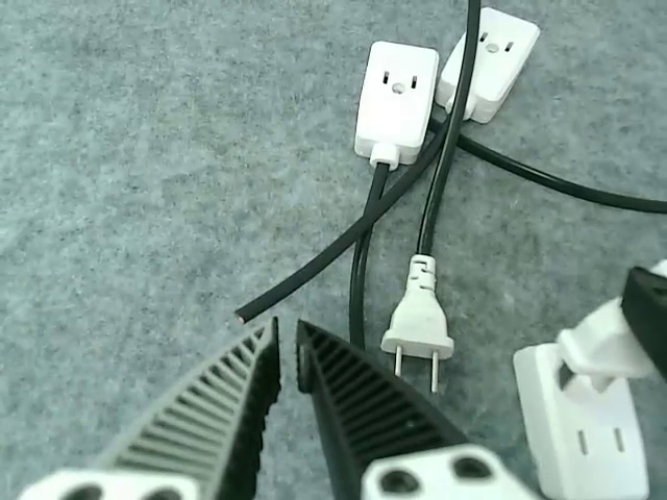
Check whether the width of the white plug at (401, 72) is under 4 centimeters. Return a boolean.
true
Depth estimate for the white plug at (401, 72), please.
approximately 17.0 centimeters
